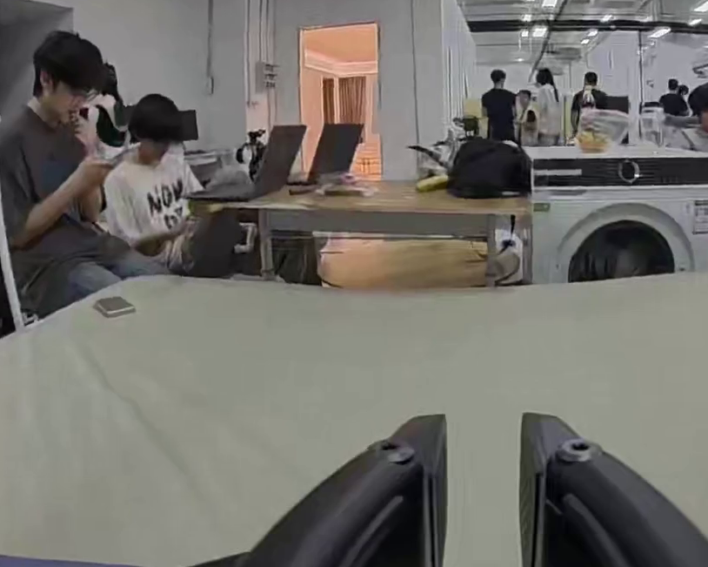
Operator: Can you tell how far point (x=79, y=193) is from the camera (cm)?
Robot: 145.3
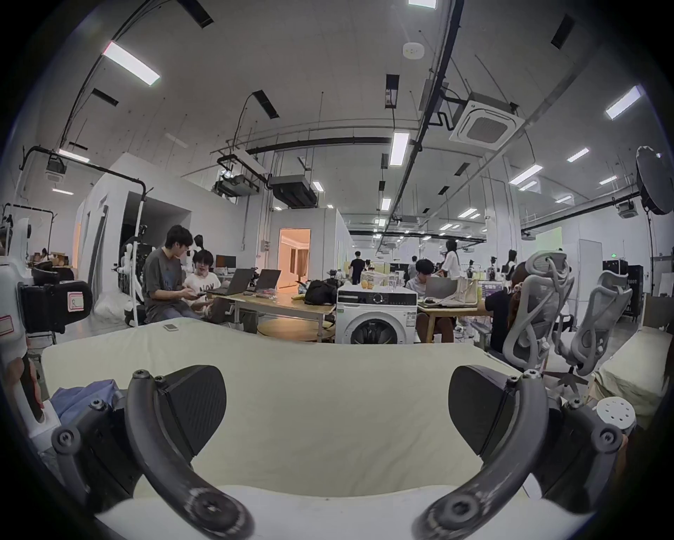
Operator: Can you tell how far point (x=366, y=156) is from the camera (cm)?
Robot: 633.5
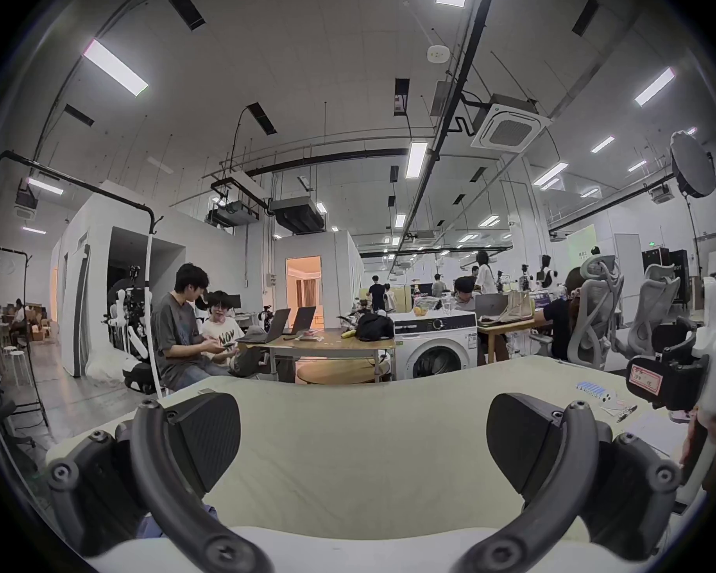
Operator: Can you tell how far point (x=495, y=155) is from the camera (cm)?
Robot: 533.4
